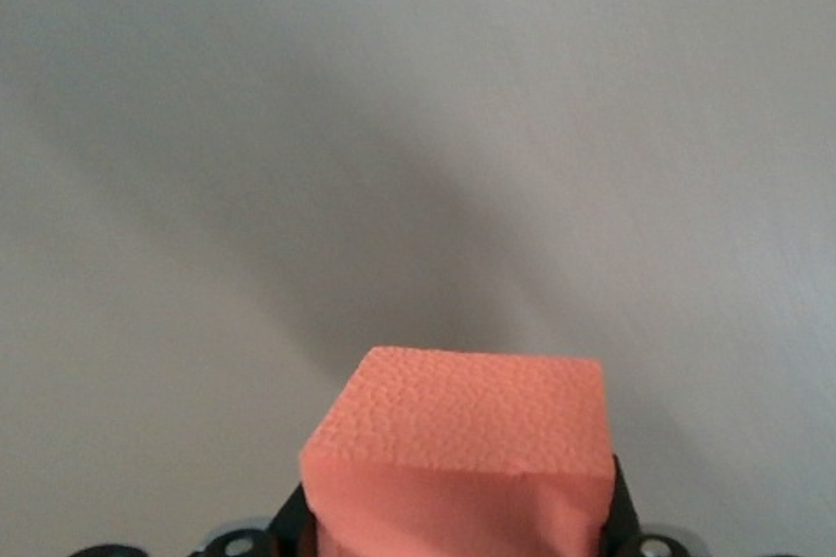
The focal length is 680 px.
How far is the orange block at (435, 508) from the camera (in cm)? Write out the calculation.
Actual size ≈ 5.6 cm
Edge pixels: (311, 508), (606, 508)
Size in pixels = 606 - 311 = 295 px
Distance from the camera = focal length × actual size / size in pixels = 680 × 5.6 / 295 = 12.9 cm
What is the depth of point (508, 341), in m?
0.251
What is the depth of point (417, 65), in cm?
23.8
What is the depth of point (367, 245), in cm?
25.1
